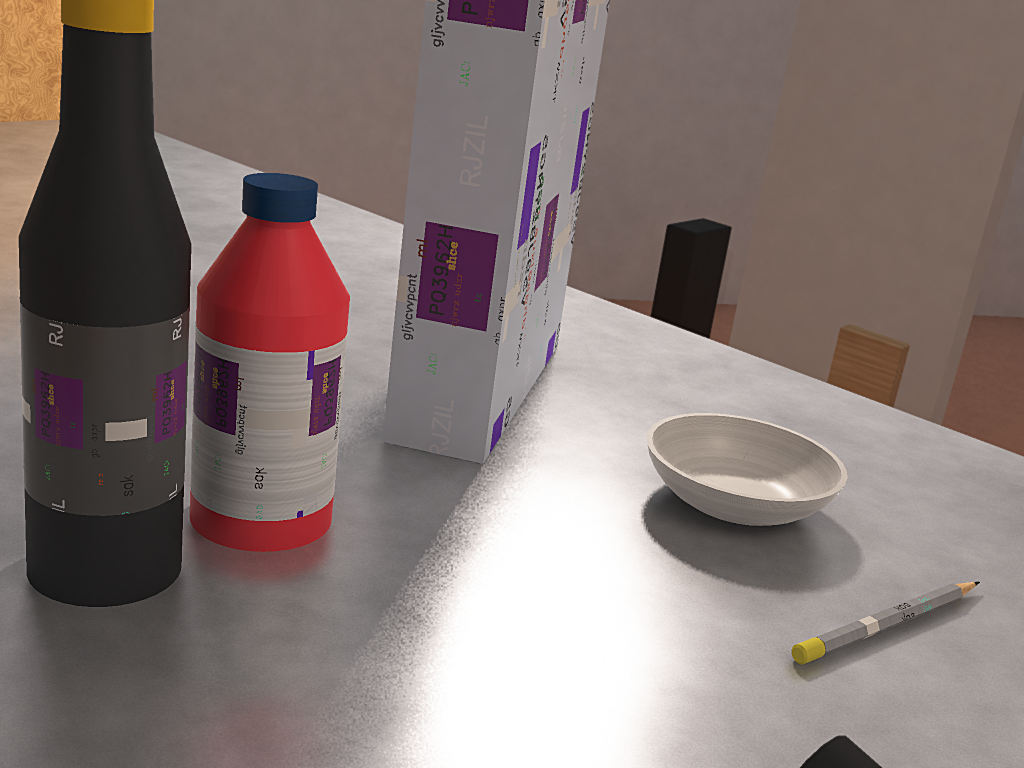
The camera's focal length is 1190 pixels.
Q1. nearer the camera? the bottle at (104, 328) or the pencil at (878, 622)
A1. bottle

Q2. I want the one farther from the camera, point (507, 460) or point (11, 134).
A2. point (11, 134)

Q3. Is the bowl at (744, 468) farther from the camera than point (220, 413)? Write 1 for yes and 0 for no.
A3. 1

